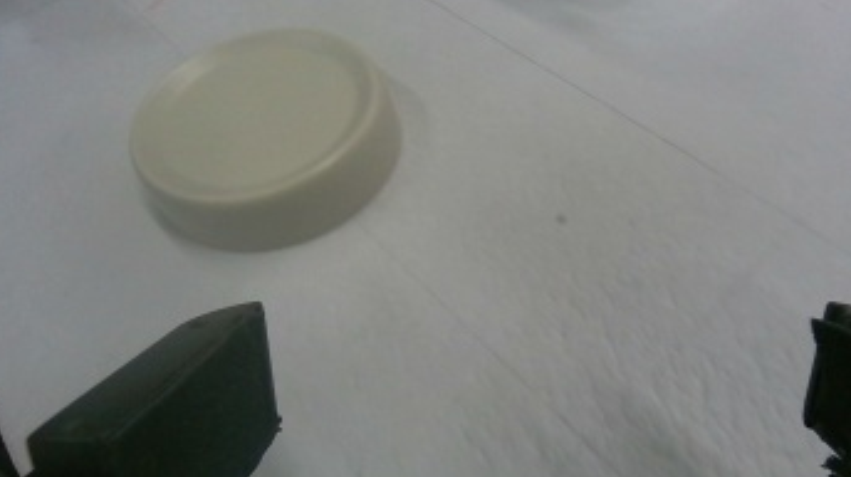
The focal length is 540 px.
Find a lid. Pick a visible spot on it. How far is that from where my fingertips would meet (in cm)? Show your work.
Where the fingertips would meet: at (531, 320), depth ≈ 11.2 cm
Lid: at (265, 134), depth ≈ 16.6 cm
Ahead = object depth - fingertip depth = 16.6 - 11.2 = 5.4 cm
Right of the fingertips ≈ -7.8 cm
Down from the fingertips ≈ -5.4 cm
Distance = sqrt(ahead^2 + right^2 + down^2) = sqrt(5.4^2 + (-7.8)^2 + (-5.4)^2) = 10.9 cm
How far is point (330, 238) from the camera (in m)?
0.17
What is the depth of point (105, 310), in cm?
16.0
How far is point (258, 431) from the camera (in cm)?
7.9
